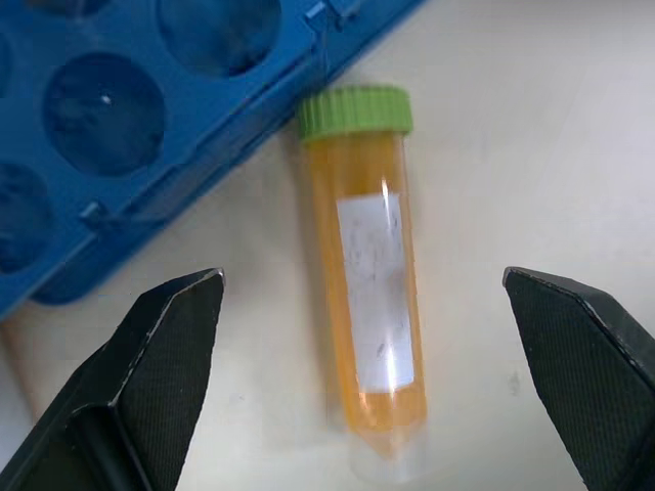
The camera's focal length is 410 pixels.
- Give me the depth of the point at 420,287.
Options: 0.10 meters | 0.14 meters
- 0.14 meters
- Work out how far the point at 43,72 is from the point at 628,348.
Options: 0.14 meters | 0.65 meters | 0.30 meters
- 0.14 meters
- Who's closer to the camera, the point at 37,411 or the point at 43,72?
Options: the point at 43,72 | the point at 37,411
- the point at 43,72
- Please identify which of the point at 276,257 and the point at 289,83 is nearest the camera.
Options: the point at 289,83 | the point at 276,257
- the point at 289,83
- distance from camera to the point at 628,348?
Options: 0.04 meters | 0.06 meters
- 0.06 meters
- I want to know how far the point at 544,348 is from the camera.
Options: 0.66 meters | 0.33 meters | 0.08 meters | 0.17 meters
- 0.08 meters
